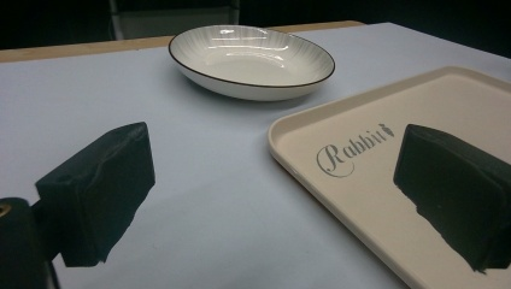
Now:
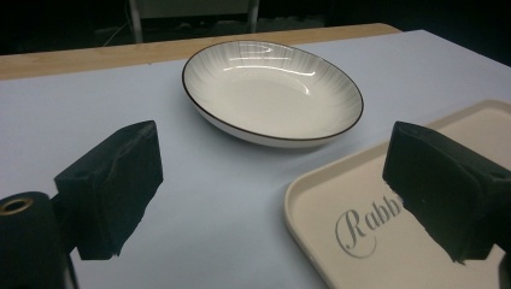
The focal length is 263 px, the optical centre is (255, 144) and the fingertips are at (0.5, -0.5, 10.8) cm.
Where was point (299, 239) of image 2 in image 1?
[283, 160]
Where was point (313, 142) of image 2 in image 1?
[292, 90]
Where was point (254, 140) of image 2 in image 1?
[239, 93]
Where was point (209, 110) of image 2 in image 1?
[195, 70]
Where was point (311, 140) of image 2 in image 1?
[290, 87]
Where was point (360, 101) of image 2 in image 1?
[333, 62]
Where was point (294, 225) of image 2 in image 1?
[278, 153]
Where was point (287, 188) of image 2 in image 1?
[270, 125]
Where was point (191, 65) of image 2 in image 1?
[176, 42]
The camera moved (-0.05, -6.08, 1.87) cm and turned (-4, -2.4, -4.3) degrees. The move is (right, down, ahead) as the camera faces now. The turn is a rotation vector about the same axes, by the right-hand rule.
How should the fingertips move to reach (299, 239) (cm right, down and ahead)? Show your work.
Match in image 1: (283, 160)
Lens distortion: small
Corrected for the turn = (283, 160) rotated by (4, 2.4, 4.3) degrees = (294, 144)
Parallax in y = 144 - 239 = -95 px
Pixels from centre = 144 - 144 = 0 px
Depth = (focal length * move down - pixels from centre * move ahead) / parallax = (263 * (-6.08) - 0 * 1.87) / (-95) = (-1599.04 - 0) / (-95) = -1599.04 / (-95) = 16.8 cm
Right of the camera = (x - centre x) * depth / focal length = (299 - 255) * 16.8 / 263 = 2.8 cm
Down from the camera = (y - centre y) * depth / focal length = (239 - 144) * 16.8 / 263 = 6.1 cm
Offset = (right, down, depth) - fingertips = (2.8, 6.1, 16.8) - (0.5, -0.5, 10.8) = (2.3, 6.6, 6.0) cm
Between the fingers? no
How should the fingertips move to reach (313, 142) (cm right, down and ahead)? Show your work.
Match in image 1: (292, 90)
Lens distortion: small
Corrected for the turn = (292, 90) rotated by (4, 2.4, 4.3) degrees = (309, 74)
Parallax in y = 74 - 142 = -68 px
Pixels from centre = 74 - 144 = -70 px
Depth = (focal length * move down - pixels from centre * move ahead) / parallax = (263 * (-6.08) - (-70) * 1.87) / (-68) = (-1599.04 - (-130.9)) / (-68) = -1468.14 / (-68) = 21.6 cm
Right of the camera = (x - centre x) * depth / focal length = (313 - 255) * 21.6 / 263 = 4.8 cm
Down from the camera = (y - centre y) * depth / focal length = (142 - 144) * 21.6 / 263 = -0.2 cm
Offset = (right, down, depth) - fingertips = (4.8, -0.2, 21.6) - (0.5, -0.5, 10.8) = (4.3, 0.3, 10.8) cm
Between the fingers? no
